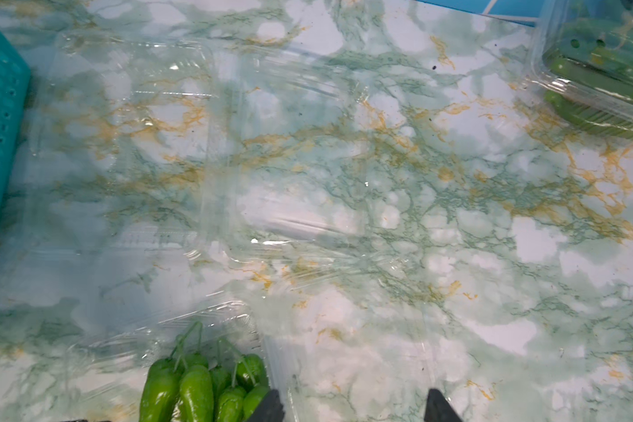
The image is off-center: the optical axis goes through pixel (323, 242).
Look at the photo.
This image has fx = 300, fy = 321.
- Give me the position of the small green pepper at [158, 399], taking the gripper's closed fingertip point as the reference, in centimetres along the camera axes (x forward, y left, z up).
= (12.3, 13.5, -6.0)
